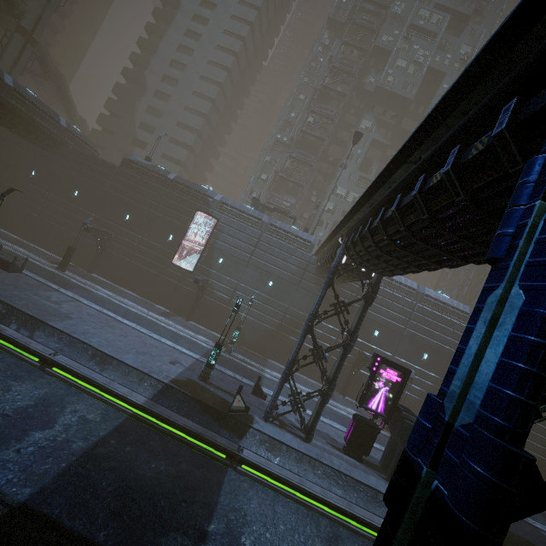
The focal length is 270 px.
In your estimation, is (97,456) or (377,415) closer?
(97,456)

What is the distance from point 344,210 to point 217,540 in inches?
1660

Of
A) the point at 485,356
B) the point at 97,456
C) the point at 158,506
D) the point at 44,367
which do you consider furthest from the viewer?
the point at 44,367

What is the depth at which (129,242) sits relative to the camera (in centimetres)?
3019

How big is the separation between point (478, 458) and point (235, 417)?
14.1 meters

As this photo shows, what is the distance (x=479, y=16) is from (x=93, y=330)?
70919 millimetres

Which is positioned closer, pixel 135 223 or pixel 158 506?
pixel 158 506

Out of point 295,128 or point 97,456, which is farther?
point 295,128

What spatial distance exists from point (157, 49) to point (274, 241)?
43.9 m

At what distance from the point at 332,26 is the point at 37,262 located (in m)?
55.6

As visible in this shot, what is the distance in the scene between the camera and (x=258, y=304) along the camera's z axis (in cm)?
2923

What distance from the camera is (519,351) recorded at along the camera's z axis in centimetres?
234

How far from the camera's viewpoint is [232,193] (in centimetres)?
7825

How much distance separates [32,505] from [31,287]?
16.0 metres

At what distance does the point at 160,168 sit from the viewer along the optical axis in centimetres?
3156

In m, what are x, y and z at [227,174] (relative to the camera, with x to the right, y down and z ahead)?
(-12.63, -27.27, 75.56)

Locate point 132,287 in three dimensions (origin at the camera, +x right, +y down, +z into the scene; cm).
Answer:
(-1545, 155, 3005)

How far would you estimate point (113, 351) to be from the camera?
50.0 ft

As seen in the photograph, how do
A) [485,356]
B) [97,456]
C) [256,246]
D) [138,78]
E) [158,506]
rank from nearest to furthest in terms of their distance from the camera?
[485,356] → [158,506] → [97,456] → [256,246] → [138,78]

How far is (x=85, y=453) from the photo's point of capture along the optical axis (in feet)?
31.8

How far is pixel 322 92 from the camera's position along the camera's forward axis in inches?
1748

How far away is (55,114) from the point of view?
2877 cm

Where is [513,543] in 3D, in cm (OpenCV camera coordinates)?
(1298, 1463, 1475)
